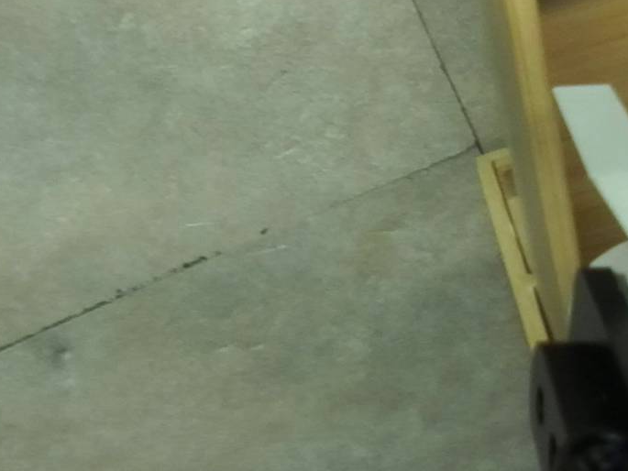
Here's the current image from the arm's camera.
Distance of pixel (207, 0) from the lens? (Unit: millimeters)
349
So how far away from us is pixel (23, 60) in this picture? (Unit: millimeters)
360
For the log: distance between pixel (445, 100) and pixel (23, 60)? (Unit: millimeters)
153
Not the pixel distance, the real one: how far is pixel (403, 364) from pixel (155, 98)? (Unit: millimeters)
175
Which is the more distant of pixel (445, 100) and pixel (21, 421)?
pixel (21, 421)
So how far away from us is pixel (403, 364) in this picture? (Unit: millimeters)
461
Tell me how far into the scene pixel (155, 98) sits, measured from the camera. (Unit: millimeters)
371
